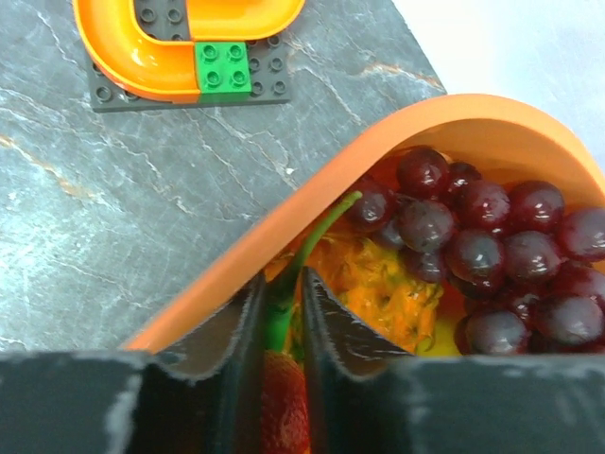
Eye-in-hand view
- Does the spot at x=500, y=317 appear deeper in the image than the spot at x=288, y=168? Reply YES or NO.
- NO
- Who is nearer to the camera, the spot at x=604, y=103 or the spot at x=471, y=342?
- the spot at x=471, y=342
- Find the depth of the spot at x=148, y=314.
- 256 millimeters
